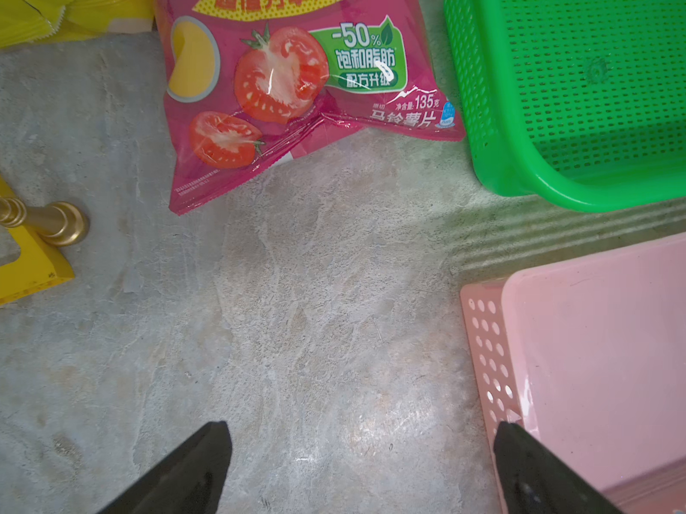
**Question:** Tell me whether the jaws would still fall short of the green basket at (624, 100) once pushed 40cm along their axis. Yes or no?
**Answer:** No.

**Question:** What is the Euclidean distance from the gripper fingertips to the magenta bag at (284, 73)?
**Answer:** 168mm.

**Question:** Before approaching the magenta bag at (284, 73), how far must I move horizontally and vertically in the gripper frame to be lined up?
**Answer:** 44mm left, 106mm up.

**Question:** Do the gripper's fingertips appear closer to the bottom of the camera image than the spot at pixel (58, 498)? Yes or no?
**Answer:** No.

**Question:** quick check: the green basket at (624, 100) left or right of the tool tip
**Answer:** Right.

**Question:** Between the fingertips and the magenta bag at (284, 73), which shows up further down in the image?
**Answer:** The fingertips.

